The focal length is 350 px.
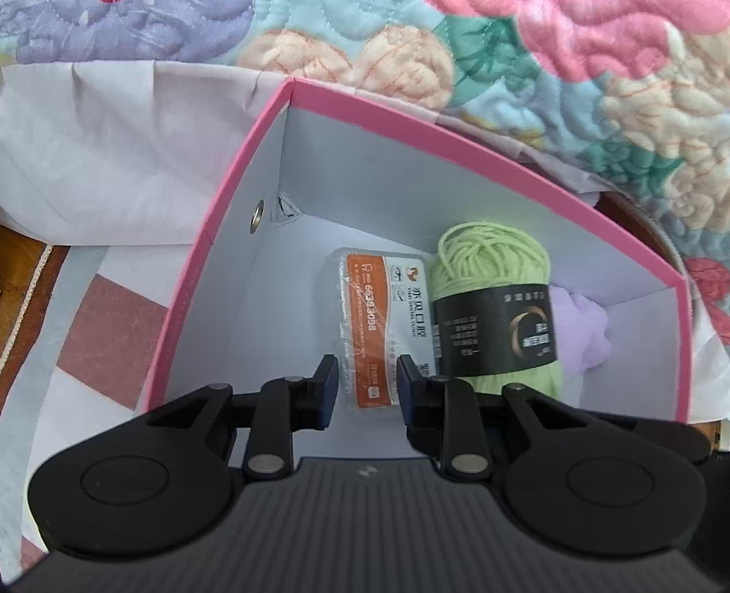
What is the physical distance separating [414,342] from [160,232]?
0.17 m

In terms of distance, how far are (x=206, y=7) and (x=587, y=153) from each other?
203mm

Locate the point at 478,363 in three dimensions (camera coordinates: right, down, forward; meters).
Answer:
(0.054, 0.032, 0.158)

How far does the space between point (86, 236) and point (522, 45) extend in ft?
0.89

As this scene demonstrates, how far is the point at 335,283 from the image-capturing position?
17.8 cm

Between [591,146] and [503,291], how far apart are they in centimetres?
9.6

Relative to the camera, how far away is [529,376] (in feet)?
0.51

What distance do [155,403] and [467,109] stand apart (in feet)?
0.60

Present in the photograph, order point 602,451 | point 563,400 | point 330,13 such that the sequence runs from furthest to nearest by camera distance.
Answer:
point 563,400
point 330,13
point 602,451

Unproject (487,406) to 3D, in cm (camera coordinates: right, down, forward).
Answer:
(3.5, 3.2, 9.2)

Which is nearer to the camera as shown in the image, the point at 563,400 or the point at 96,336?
the point at 96,336

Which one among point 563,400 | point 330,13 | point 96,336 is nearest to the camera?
point 330,13

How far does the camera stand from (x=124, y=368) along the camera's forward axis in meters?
0.17

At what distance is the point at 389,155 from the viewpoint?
0.483ft

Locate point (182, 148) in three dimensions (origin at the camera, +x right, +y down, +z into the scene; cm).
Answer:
(-9.7, -7.8, 15.4)

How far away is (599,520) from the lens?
0.129 ft

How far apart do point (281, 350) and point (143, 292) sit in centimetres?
9.9

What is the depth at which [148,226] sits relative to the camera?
0.592 feet

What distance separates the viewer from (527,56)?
0.12 m

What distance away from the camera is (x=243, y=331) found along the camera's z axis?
0.620 ft

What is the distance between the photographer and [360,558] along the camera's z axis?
0.132ft

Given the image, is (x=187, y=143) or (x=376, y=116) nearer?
(x=376, y=116)

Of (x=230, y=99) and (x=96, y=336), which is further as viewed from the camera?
(x=96, y=336)
